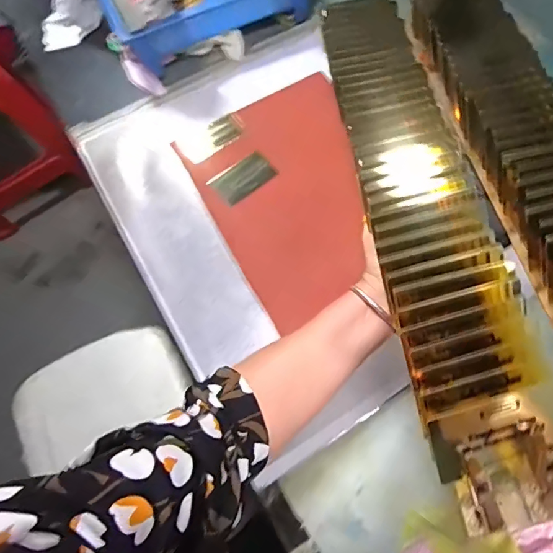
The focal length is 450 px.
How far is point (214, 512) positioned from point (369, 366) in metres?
0.260

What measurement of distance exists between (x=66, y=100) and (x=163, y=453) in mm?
662

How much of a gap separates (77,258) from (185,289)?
1.098 meters

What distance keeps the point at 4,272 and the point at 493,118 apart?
173.8cm

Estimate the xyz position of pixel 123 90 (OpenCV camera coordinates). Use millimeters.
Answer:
(-249, -319, 792)

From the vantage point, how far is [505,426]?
0.253 metres

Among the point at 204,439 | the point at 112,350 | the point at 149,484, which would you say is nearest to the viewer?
the point at 149,484

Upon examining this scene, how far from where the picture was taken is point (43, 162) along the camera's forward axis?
59.68 inches

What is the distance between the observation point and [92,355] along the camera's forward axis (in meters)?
0.848

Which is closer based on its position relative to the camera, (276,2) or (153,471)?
(153,471)

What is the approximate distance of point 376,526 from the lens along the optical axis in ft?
1.628

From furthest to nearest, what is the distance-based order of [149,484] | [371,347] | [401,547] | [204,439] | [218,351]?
1. [218,351]
2. [401,547]
3. [371,347]
4. [204,439]
5. [149,484]

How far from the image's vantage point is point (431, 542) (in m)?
0.474

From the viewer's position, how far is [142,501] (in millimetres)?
261

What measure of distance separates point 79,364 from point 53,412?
0.271 ft

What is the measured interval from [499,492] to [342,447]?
0.809ft

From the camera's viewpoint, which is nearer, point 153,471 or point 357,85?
point 153,471

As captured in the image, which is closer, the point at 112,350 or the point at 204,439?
the point at 204,439

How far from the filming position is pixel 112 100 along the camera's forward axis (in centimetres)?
79.0

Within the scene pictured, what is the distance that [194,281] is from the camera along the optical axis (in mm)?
606

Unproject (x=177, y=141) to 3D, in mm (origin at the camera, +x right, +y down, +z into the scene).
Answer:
(-140, -204, 689)

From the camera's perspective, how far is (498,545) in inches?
17.56

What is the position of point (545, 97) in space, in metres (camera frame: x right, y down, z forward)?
(0.239, -0.159, 0.357)
